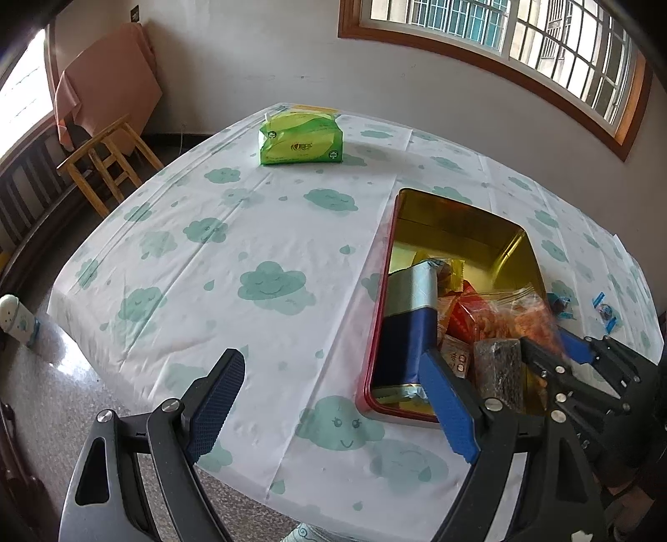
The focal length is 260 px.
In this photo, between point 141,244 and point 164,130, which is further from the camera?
point 164,130

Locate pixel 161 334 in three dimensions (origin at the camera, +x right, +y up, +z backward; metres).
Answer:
(-0.166, -0.050, -0.208)

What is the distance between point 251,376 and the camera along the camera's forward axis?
0.641 feet

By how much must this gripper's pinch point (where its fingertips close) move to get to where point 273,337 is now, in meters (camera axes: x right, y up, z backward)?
(-0.051, -0.013, -0.086)

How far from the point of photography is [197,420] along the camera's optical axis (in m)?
0.067

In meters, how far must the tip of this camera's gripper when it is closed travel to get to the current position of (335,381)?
0.081

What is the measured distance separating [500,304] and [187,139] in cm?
225.4

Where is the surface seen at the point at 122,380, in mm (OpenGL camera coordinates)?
(-203, -95, -175)

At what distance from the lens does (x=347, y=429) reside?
0.176m

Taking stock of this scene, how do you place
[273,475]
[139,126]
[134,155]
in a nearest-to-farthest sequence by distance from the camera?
1. [273,475]
2. [139,126]
3. [134,155]

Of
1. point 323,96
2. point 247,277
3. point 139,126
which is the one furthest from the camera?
point 139,126

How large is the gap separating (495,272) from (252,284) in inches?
11.26

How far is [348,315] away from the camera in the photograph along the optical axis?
0.233 m

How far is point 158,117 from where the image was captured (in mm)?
1493

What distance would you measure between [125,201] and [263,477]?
466mm

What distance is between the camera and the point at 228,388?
9.3 cm

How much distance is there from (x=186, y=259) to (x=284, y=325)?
0.147 meters

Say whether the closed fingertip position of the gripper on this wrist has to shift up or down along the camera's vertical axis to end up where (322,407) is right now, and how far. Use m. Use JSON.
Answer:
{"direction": "down", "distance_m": 0.062}

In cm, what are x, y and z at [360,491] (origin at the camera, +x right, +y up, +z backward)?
(2.2, -15.6, -14.6)

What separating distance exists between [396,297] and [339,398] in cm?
9.4

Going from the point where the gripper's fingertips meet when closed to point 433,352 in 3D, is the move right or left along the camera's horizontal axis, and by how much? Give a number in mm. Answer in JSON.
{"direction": "right", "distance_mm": 46}

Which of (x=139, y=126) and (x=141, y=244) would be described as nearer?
(x=141, y=244)

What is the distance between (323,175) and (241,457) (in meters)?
0.366

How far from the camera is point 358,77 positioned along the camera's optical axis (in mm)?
939

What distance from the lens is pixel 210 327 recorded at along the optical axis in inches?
8.55

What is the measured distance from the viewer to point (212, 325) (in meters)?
0.219

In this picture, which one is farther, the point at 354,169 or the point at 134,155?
the point at 134,155
